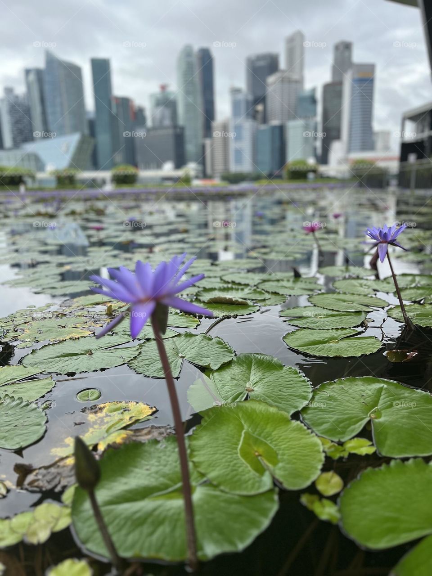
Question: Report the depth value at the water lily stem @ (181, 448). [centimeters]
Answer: Somewhere near 43.6 cm.

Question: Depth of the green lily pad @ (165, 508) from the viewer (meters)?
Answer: Maybe 0.465 m.

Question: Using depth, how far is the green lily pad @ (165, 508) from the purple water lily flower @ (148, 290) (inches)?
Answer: That's roughly 9.4 in.

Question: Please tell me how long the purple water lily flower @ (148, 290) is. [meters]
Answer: Best guess, 0.105 m.

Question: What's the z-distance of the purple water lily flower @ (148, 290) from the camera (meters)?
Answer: Looks like 0.415 m.

